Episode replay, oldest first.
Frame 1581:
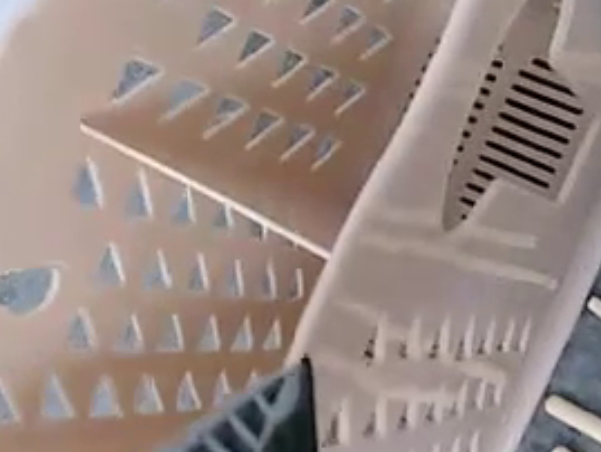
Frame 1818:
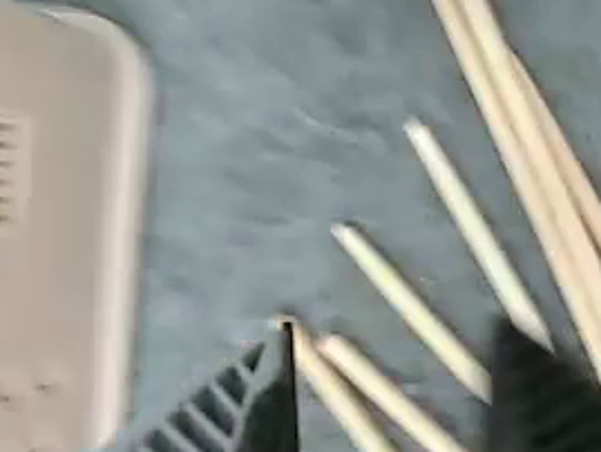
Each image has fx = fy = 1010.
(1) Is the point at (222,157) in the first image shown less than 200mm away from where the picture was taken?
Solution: no
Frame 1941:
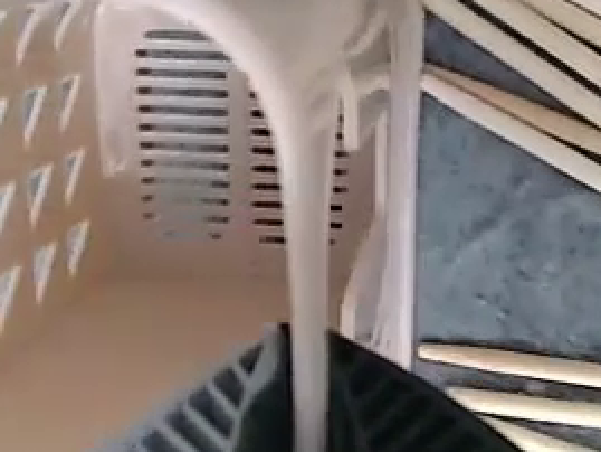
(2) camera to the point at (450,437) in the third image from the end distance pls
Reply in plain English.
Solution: Maybe 237mm.
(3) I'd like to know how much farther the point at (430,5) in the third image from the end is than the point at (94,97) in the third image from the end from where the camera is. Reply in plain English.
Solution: Roughly 73mm farther from the camera.
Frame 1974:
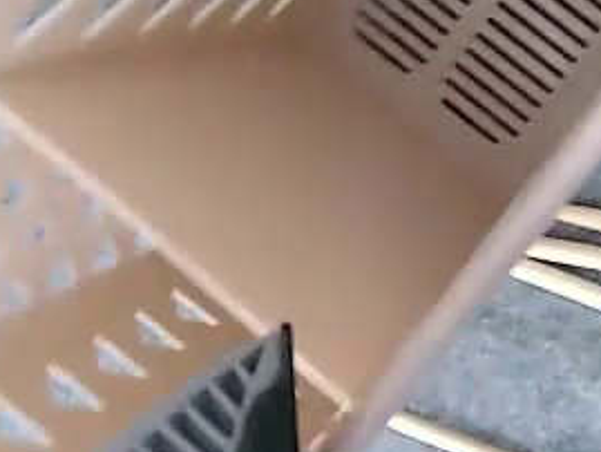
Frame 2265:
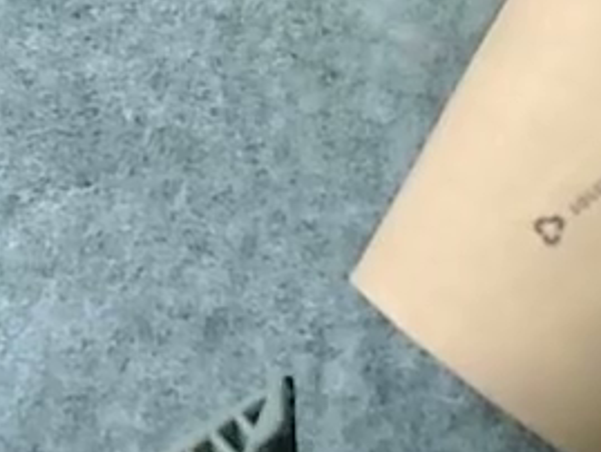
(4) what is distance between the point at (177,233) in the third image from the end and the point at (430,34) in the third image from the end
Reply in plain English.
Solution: About 83mm.
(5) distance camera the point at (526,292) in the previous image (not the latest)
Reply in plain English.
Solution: 262mm, roughly.
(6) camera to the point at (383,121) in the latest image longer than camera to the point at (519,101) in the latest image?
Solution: yes
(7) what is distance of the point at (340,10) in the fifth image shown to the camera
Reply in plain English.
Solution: Its depth is about 191mm.
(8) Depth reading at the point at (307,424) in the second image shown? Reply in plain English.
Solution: 253mm.
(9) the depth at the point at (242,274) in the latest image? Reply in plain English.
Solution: Around 184mm.
